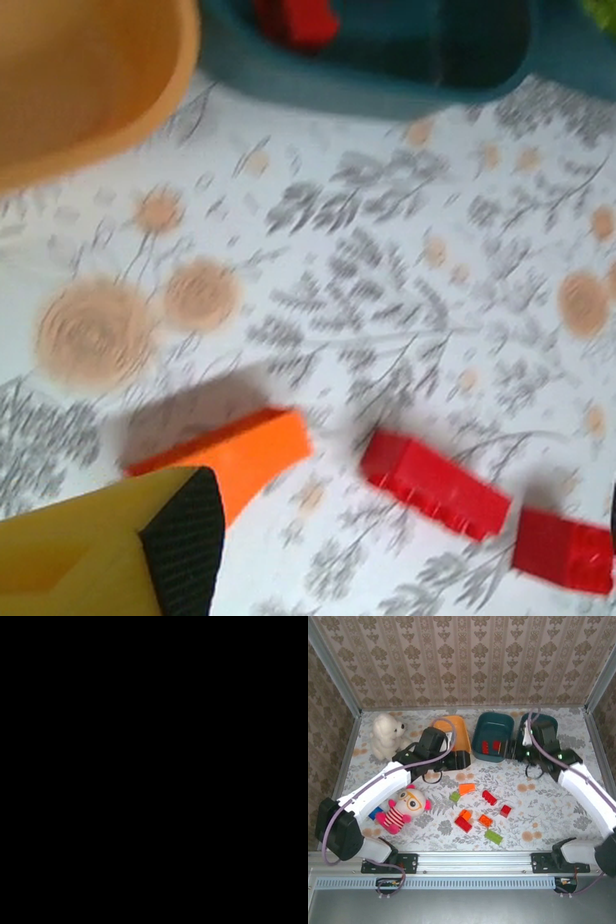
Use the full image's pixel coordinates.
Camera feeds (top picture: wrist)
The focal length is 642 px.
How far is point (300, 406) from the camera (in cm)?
27.9
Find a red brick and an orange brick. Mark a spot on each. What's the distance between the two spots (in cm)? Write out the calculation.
Red brick: pixel (436, 485), depth ≈ 27.3 cm
Orange brick: pixel (227, 457), depth ≈ 22.9 cm
Gap in the image plane ≈ 8.1 cm
Depth gap = 27.3 - 22.9 = 4.4 cm
Total distance = sqrt(gap in the image plane^2 + depth gap^2) = sqrt(8.1^2 + 4.4^2) = 9.2 cm
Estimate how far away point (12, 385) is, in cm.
22.5
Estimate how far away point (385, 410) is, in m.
0.300
